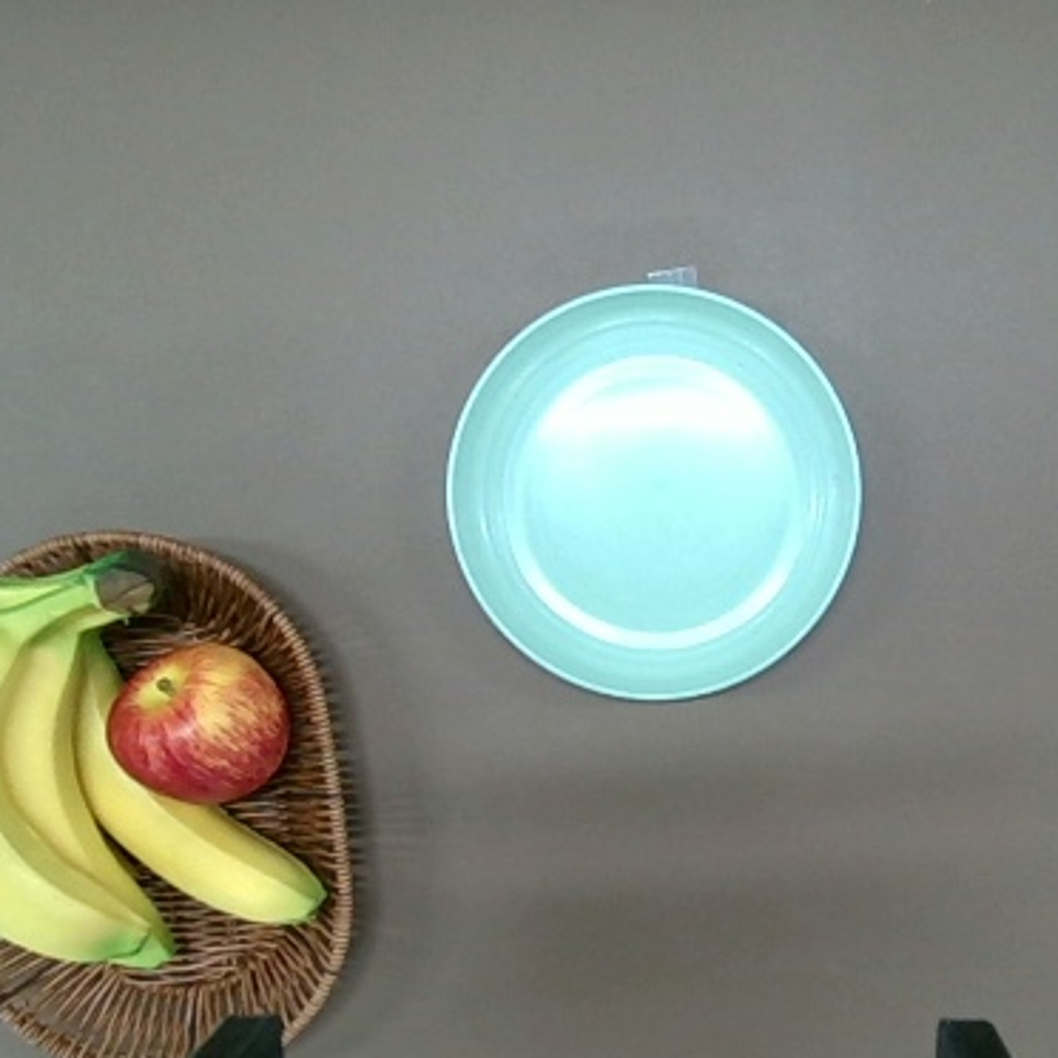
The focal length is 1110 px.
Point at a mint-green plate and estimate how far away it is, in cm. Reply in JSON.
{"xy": [655, 493], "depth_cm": 54.5}
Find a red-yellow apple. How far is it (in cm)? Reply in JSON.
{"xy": [197, 723], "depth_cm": 49.7}
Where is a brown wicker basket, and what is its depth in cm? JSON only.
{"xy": [319, 760], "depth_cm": 54.4}
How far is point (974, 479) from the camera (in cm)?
54.7
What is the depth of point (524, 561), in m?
0.55
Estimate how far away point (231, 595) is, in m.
0.53
